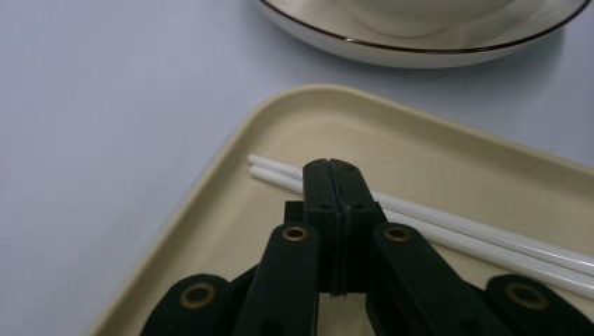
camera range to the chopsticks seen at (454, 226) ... 11 centimetres
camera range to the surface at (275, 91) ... 14 centimetres
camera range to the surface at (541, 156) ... 11 centimetres
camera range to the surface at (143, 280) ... 9 centimetres
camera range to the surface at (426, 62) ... 12 centimetres
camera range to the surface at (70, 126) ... 14 centimetres
